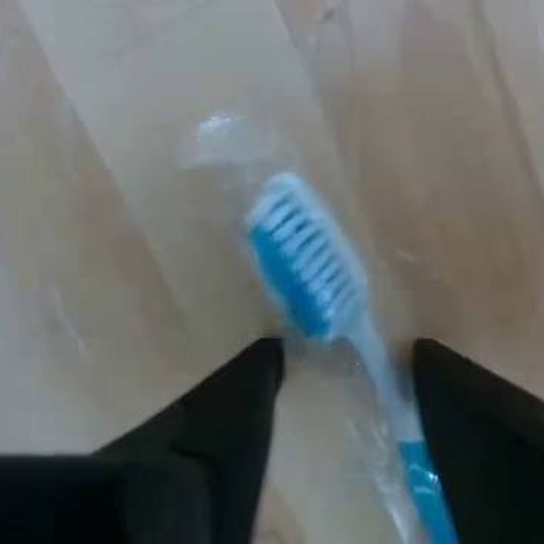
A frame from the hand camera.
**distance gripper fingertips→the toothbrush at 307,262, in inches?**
1.2

